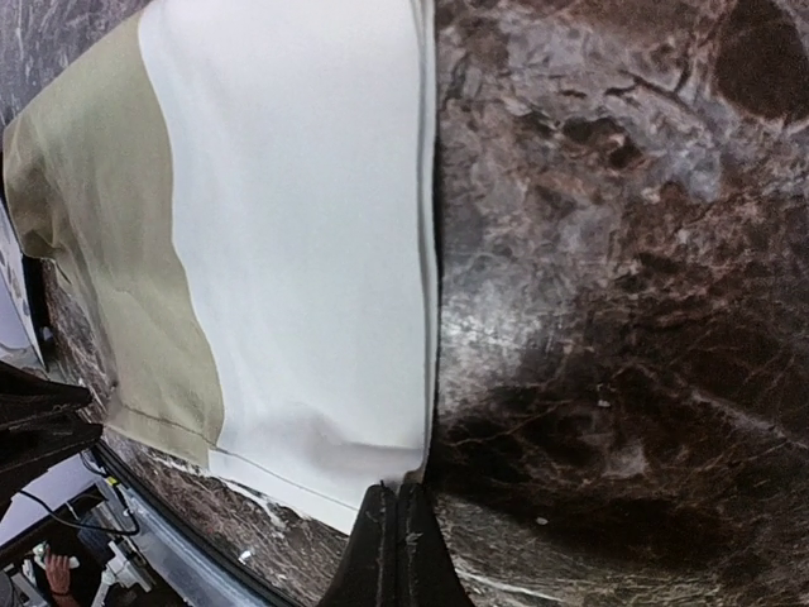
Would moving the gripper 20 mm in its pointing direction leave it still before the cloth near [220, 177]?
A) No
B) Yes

B

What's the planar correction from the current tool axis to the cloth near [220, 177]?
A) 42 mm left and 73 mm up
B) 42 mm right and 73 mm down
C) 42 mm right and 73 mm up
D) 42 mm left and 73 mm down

A

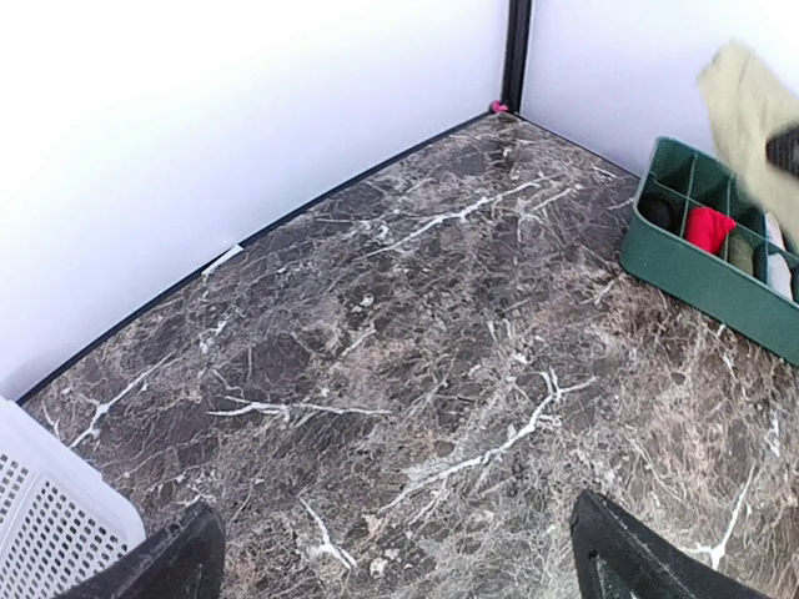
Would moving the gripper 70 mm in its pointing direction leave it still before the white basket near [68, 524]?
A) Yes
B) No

A

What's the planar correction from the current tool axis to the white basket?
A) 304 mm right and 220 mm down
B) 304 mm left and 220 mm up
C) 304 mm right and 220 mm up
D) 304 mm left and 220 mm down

D

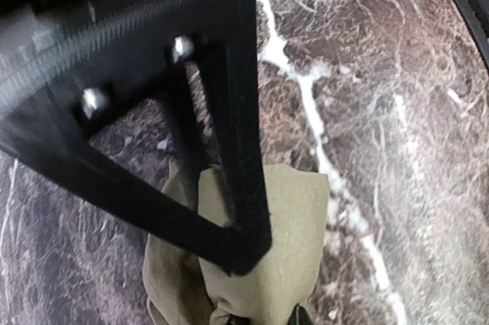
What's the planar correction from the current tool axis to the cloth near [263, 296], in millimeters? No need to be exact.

2 mm left and 18 mm up.

